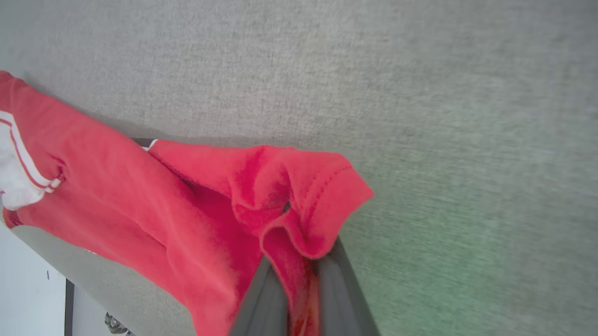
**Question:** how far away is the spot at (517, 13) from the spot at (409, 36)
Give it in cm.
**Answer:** That's roughly 4.3 centimetres.

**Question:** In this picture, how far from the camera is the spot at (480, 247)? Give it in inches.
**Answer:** Roughly 3.7 inches.

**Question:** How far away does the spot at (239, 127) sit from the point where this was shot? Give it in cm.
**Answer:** 13.6 centimetres or so.

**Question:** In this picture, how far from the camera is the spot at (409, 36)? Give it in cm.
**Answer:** Somewhere near 10.4 centimetres.

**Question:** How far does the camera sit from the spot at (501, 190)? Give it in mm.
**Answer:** 92 millimetres or so.

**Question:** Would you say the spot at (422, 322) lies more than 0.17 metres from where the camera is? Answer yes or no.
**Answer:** No

